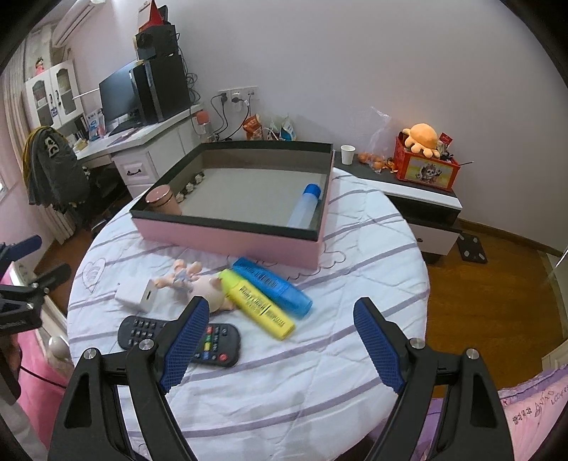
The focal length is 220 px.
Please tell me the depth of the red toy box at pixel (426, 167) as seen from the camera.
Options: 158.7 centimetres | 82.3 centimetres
82.3 centimetres
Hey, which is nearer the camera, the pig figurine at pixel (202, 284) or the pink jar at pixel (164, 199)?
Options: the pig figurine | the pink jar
the pig figurine
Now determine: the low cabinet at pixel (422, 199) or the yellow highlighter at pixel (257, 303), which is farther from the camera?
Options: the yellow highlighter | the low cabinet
the low cabinet
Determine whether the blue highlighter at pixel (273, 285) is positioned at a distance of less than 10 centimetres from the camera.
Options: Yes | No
No
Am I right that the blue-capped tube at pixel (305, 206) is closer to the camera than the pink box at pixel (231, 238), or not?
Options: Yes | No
No
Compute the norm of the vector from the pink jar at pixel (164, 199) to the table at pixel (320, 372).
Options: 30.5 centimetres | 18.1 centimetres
30.5 centimetres
